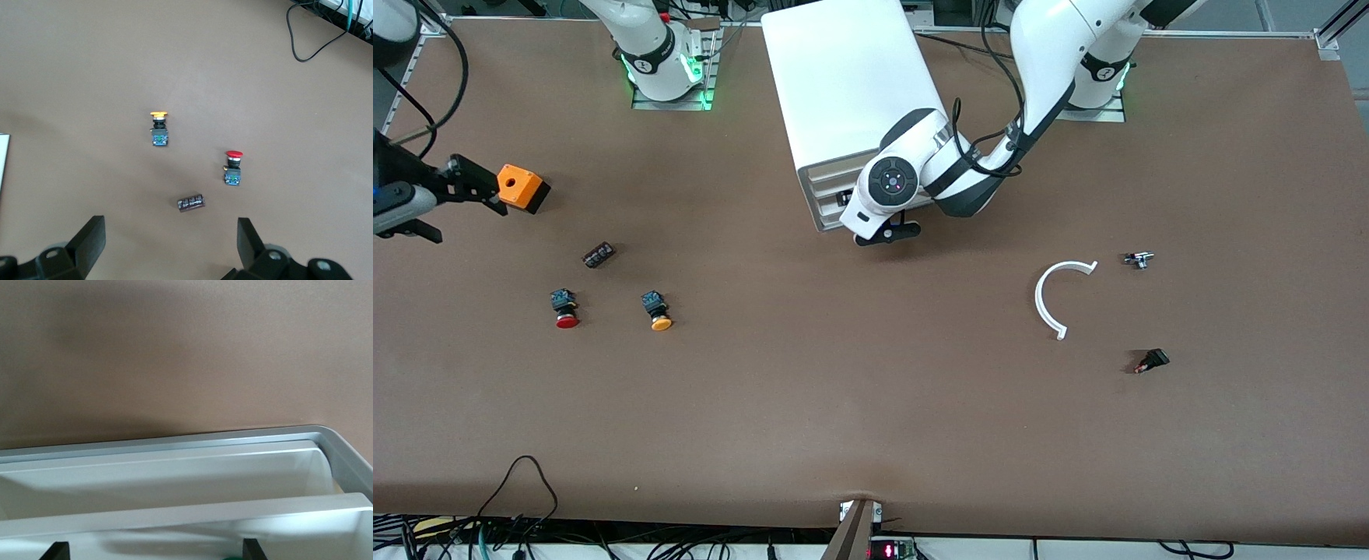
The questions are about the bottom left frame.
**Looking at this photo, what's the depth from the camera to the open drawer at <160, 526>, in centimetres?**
It's 14.5 cm away.

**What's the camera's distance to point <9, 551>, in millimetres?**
149 mm from the camera.

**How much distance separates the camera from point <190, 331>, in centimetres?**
Maybe 18.9 cm.

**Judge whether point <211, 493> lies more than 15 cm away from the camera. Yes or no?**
Yes.

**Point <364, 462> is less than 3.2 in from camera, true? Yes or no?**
No.

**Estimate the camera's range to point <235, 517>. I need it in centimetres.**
Its depth is about 14.7 cm.

